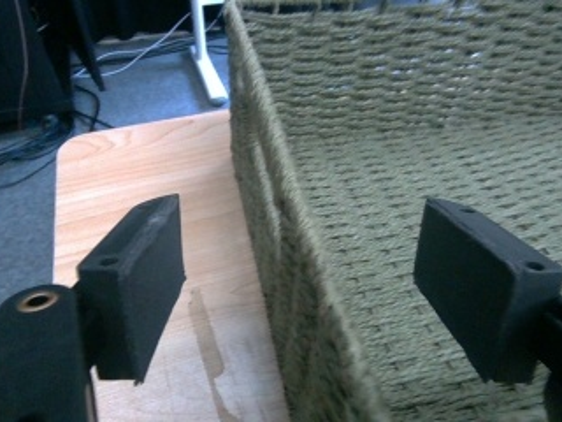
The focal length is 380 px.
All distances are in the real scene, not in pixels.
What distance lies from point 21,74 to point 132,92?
478 millimetres

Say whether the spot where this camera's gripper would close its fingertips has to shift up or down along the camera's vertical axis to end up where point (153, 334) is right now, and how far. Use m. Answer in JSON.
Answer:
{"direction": "down", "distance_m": 0.020}

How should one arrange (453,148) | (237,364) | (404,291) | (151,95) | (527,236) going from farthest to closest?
(151,95) → (453,148) → (527,236) → (404,291) → (237,364)

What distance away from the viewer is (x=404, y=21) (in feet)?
0.916

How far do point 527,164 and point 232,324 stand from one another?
10.86 inches

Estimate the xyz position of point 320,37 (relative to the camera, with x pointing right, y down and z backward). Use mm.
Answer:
(28, -123, -272)

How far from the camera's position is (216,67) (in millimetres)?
1725

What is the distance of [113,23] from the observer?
1.781 m

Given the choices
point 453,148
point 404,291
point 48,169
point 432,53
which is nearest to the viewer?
point 404,291

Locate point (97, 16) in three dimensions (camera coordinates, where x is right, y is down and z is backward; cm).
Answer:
(-86.2, -91.1, -174.4)

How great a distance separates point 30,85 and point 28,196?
361 mm

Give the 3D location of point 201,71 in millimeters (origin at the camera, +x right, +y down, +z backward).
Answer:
(-349, -607, -1643)

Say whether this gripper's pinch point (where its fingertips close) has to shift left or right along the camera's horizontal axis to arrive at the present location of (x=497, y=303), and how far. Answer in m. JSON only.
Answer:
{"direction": "right", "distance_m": 0.038}

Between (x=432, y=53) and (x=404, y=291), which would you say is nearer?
(x=404, y=291)

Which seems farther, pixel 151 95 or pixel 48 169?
pixel 151 95

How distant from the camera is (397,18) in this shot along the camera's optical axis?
0.276 metres

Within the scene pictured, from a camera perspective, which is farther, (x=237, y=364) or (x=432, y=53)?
(x=432, y=53)

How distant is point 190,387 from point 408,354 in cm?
11.5

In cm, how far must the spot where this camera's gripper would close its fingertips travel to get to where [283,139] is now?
4.2

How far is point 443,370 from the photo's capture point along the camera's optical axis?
0.199m

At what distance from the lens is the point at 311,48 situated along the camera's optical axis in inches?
10.85

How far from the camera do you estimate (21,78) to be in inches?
44.81

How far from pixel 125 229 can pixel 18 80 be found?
4.479 ft

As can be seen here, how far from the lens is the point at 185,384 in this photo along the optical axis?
0.629 feet

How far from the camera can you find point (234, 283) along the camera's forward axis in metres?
0.234

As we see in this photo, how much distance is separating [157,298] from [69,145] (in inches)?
11.61

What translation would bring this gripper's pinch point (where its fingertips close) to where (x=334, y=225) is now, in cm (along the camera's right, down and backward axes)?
(3.2, 0.3, -15.1)
